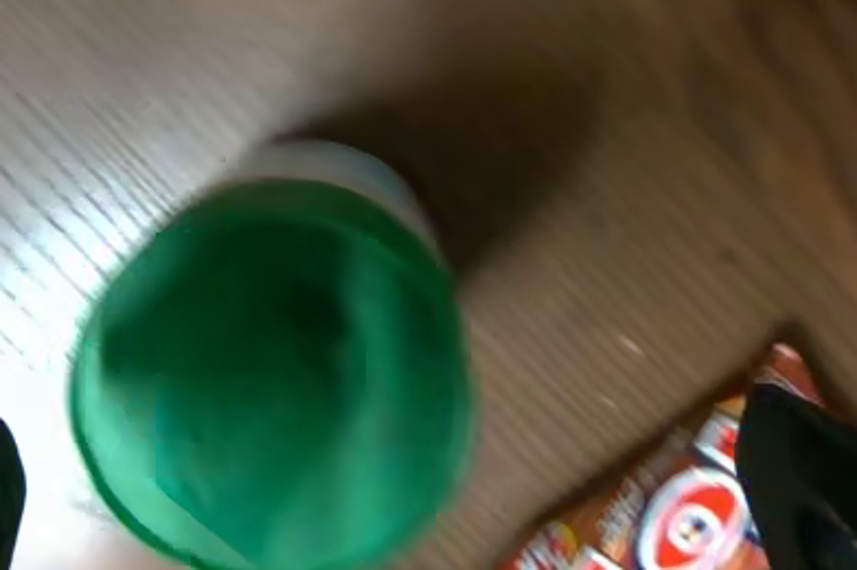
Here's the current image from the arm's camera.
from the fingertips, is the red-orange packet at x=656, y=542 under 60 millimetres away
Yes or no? No.
